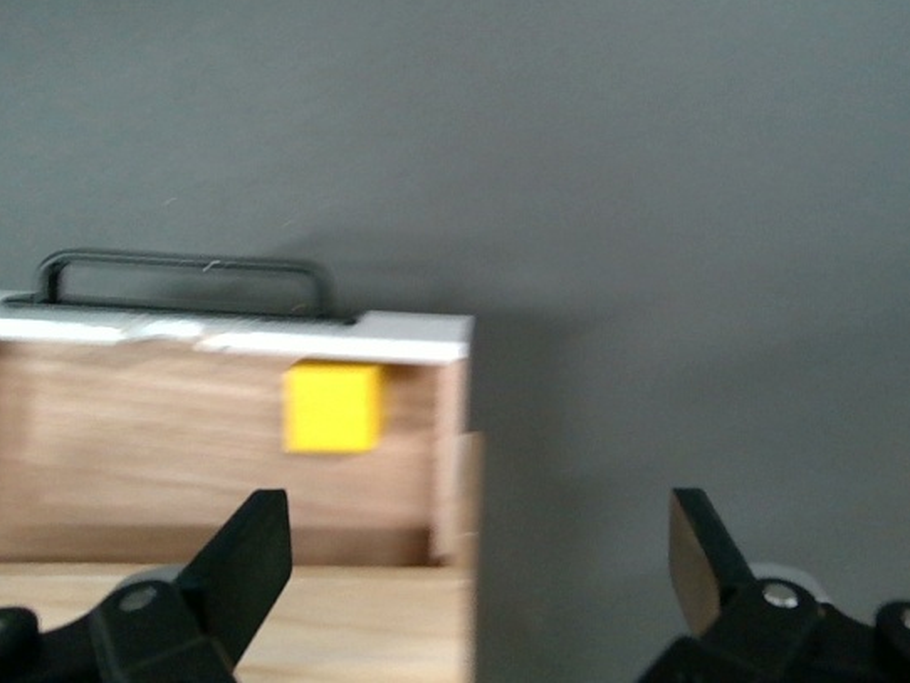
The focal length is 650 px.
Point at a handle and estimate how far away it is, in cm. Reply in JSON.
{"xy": [47, 287], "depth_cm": 39.1}
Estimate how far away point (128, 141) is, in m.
0.496
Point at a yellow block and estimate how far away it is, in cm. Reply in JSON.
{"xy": [331, 398], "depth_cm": 37.1}
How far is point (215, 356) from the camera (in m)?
0.400
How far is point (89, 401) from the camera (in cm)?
40.4
